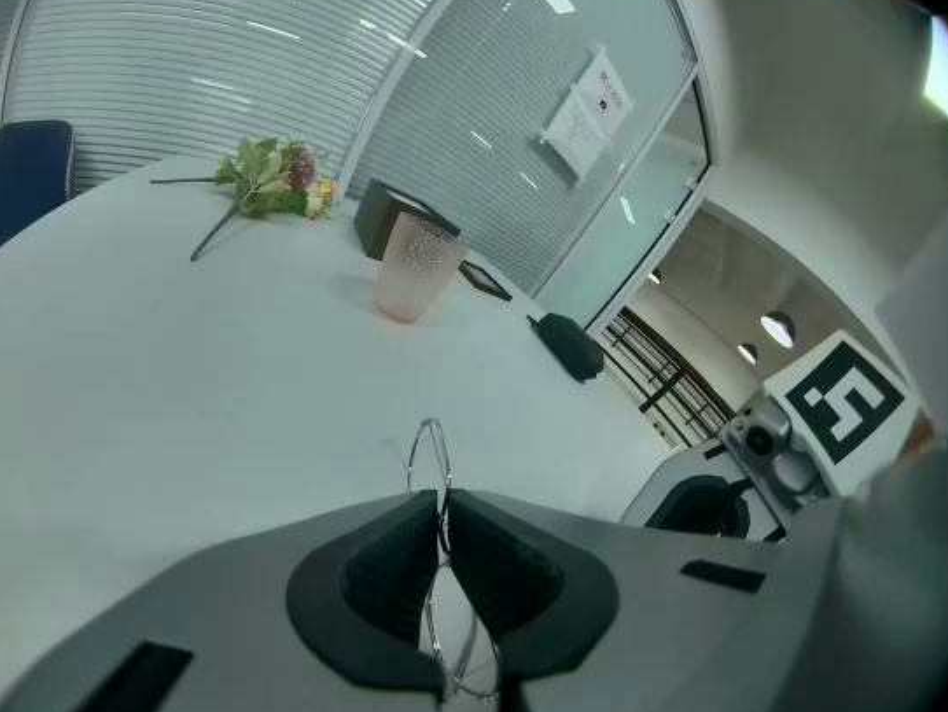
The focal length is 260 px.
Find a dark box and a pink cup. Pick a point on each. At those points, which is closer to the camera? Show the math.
Dark box: pixel (382, 202), depth ≈ 35.4 cm
Pink cup: pixel (425, 256), depth ≈ 22.4 cm
Compare the depths: 22.4 < 35.4
Answer: pink cup
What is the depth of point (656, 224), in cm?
151.2
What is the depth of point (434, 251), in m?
0.222
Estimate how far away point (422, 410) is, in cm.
19.4
